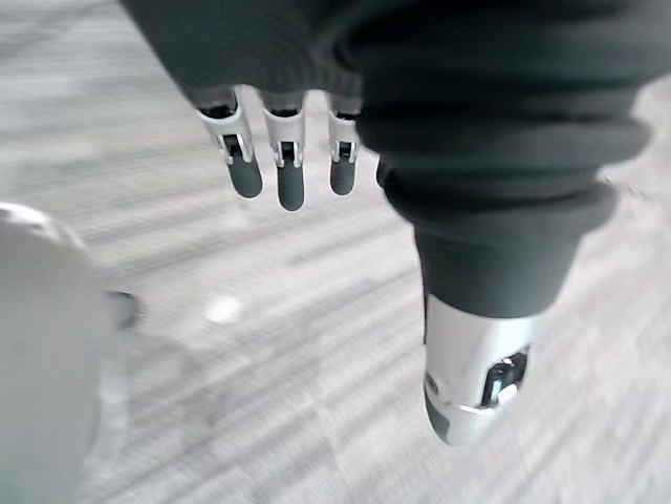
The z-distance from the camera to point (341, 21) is 4.7 cm.
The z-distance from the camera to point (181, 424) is 51.8 cm.
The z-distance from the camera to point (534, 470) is 86.9 cm.
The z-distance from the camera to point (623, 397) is 114.0 cm.
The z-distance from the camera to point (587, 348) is 107.0 cm.
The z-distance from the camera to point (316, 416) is 61.8 cm.
